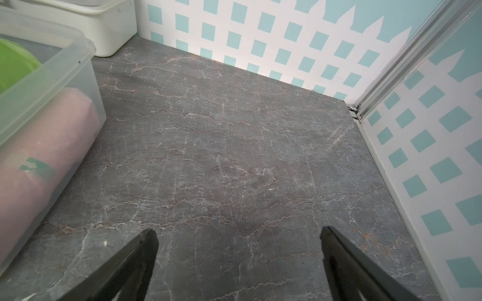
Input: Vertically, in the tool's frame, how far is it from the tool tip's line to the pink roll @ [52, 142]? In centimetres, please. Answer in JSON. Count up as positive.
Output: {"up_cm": 2.5}
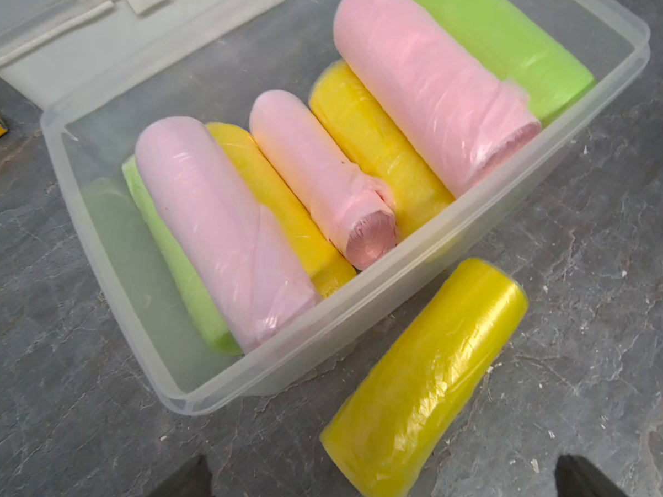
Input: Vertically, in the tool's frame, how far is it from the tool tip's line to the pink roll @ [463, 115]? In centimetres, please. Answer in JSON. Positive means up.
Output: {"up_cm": 7.0}
